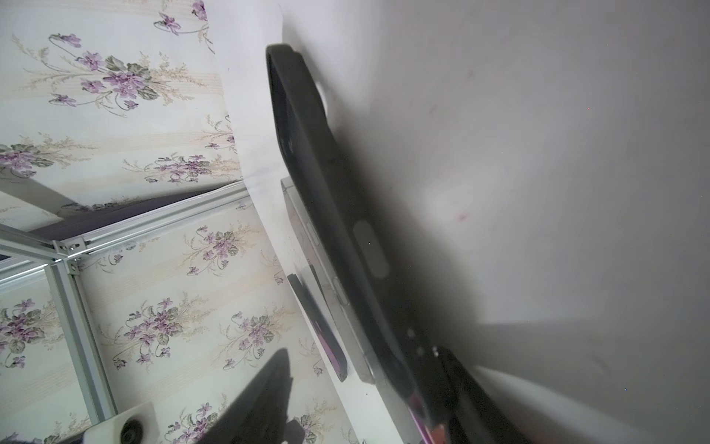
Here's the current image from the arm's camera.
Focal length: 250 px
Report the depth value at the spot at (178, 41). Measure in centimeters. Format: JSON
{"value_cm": 30.9}
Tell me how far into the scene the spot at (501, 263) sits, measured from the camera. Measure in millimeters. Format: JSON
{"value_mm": 63}
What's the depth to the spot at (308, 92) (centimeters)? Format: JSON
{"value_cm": 9.8}
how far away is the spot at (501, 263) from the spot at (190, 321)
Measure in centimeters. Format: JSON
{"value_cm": 68.1}
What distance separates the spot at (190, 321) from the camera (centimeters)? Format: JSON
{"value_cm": 56.4}
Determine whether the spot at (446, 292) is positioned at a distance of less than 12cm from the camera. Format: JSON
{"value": true}
